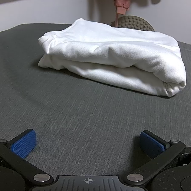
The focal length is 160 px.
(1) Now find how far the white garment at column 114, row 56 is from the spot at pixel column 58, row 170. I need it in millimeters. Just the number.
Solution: 166
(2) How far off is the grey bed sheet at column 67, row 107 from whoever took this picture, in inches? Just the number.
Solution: 8.0
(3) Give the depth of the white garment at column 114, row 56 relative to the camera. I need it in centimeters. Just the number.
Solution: 22.4
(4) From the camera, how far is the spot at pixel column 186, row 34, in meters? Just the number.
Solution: 1.384
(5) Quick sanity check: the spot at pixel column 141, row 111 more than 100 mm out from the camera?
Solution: yep
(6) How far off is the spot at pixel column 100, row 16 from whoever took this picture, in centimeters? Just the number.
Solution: 149.5
